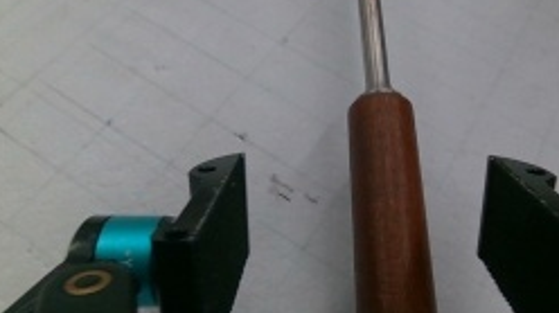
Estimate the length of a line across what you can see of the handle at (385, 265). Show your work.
Physical size ≈ 1.7 cm
Edge pixels: (354, 267), (429, 264)
Size in pixels = √((429 - 354)² + (267 - 264)²) = 75 px
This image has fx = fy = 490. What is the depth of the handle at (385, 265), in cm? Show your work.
Distance = focal length · physical size / size in pixels = 490 · 1.7 / 75 = 11.1 cm
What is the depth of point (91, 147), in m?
0.144
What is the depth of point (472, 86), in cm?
17.3
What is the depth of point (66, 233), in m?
0.132
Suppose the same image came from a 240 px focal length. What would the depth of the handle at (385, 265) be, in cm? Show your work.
Distance = focal length · physical size / size in pixels = 240 · 1.7 / 75 = 5.4 cm
